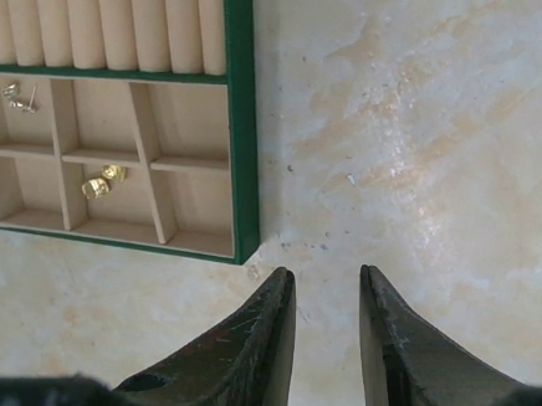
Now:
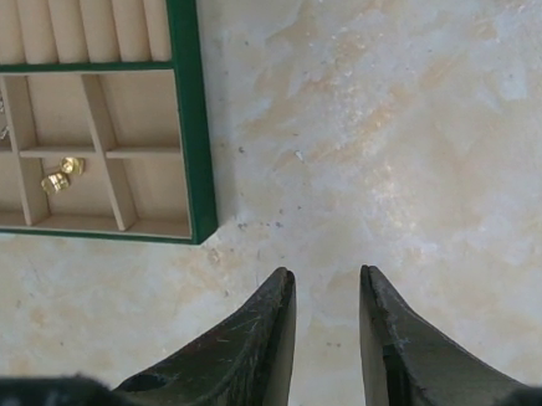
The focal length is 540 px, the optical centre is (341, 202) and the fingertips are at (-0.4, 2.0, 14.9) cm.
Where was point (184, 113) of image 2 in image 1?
[234, 127]
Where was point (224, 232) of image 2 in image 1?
[266, 250]
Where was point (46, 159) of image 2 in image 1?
[88, 165]
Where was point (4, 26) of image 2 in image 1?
[53, 28]
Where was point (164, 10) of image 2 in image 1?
[221, 23]
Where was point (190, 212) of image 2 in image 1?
[234, 229]
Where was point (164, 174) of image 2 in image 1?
[209, 189]
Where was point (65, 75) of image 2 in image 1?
[112, 81]
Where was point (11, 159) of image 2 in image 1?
[53, 162]
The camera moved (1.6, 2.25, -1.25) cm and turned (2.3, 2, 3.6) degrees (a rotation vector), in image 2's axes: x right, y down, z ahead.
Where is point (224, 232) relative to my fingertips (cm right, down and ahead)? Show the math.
Same point in image 1: (266, 250)
Lens distortion: small
With the camera's turn undone = (266, 250) rotated by (-2.3, -2, -3.6) degrees = (250, 278)
Parallax in y = 278 - 232 = 46 px
Pixels from centre = 278 - 202 = 76 px
Depth = (focal length · move down - pixels from centre · move ahead) / parallax = (540 · 2.25 - 76 · (-1.25)) / 46 = (1215 - (-95)) / 46 = 1310 / 46 = 28.5 cm
Right of the camera = (x - centre x) · depth / focal length = (224 - 341) · 28.5 / 540 = -6.2 cm
Down from the camera = (y - centre y) · depth / focal length = (232 - 202) · 28.5 / 540 = 1.6 cm
From the fingertips = (right, down, depth) - fingertips = (-6.2, 1.6, 28.5) - (-0.4, 2.0, 14.9) = (-5.8, -0.4, 13.6) cm
Between the fingers? no
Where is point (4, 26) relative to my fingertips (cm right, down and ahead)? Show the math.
Same point in image 1: (53, 28)
Lens distortion: small
With the camera's turn undone = (53, 28) rotated by (-2.3, -2, -3.6) degrees = (22, 68)
Parallax in y = 68 - 26 = 42 px
Pixels from centre = 68 - 202 = -134 px
Depth = (focal length · move down - pixels from centre · move ahead) / parallax = (540 · 2.25 - (-134) · (-1.25)) / 42 = (1215 - 167.5) / 42 = 1047.5 / 42 = 24.9 cm
Right of the camera ≈ -15.7 cm
Down from the camera ≈ -8.3 cm
From the fingertips = (right, down, depth) - fingertips = (-15.7, -8.3, 24.9) - (-0.4, 2.0, 14.9) = (-15.3, -10.3, 10.0) cm
Between the fingers? no
